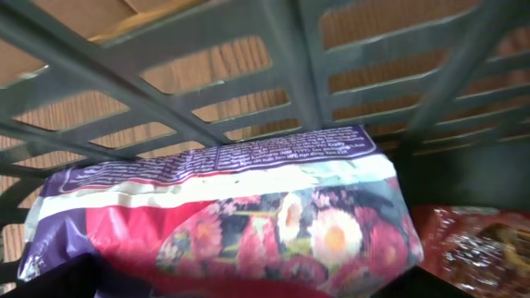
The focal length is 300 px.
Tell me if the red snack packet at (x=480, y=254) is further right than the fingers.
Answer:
yes
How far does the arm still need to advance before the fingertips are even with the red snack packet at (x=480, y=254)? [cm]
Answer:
Around 3.5 centimetres forward.
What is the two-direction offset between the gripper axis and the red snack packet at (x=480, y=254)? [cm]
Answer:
Move 11.3 centimetres right and 2.4 centimetres down.
